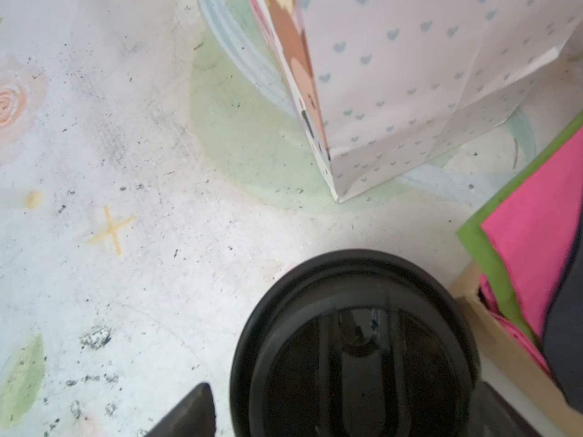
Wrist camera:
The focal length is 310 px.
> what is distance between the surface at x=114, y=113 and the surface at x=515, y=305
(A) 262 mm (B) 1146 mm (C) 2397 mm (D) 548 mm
(A)
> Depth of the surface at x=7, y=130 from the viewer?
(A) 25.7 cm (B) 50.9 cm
(A)
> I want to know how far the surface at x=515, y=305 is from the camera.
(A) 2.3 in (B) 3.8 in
(B)
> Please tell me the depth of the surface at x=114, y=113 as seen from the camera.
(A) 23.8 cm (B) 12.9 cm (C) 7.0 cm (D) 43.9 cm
(A)
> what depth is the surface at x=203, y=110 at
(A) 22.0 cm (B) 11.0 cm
(A)
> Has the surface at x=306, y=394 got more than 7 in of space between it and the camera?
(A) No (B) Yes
(A)
